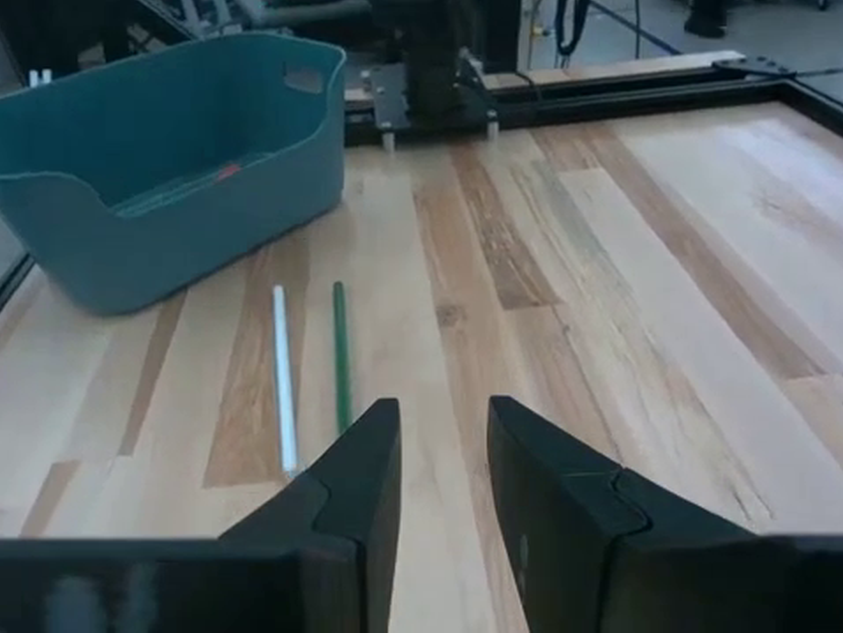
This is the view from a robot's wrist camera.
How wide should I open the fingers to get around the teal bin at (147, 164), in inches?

roughly 9.6 in

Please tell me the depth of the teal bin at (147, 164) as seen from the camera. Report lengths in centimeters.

It's about 52.7 cm away.

